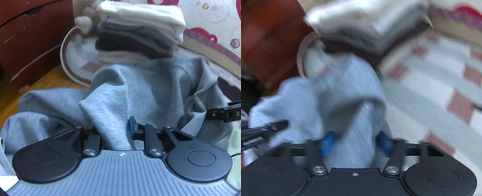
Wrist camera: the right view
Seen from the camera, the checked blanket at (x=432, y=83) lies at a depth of 28.7 cm.
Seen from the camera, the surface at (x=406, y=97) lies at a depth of 29.1 cm.
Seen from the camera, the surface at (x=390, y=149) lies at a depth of 8.8 cm.
